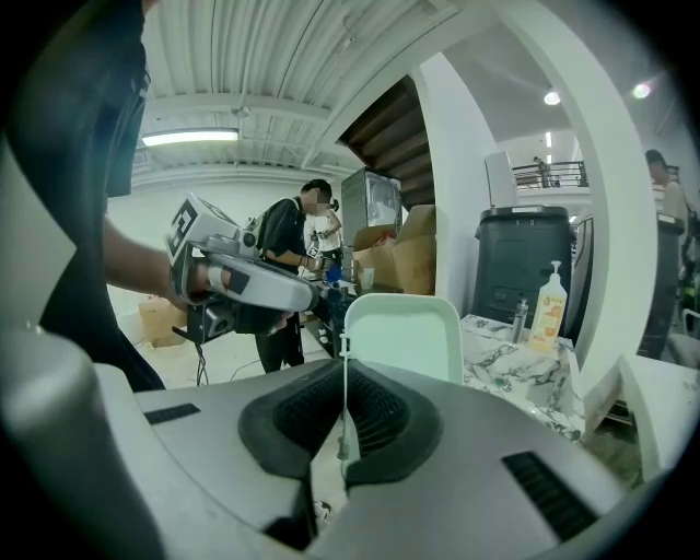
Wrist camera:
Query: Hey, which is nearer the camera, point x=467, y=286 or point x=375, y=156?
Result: point x=467, y=286
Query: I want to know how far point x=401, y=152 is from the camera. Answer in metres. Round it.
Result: 1.8 meters
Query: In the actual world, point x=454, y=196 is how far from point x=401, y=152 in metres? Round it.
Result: 1.4 meters
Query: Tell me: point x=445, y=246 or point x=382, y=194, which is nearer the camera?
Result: point x=445, y=246
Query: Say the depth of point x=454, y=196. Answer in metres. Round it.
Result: 0.9 meters
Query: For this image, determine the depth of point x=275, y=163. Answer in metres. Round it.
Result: 2.5 meters
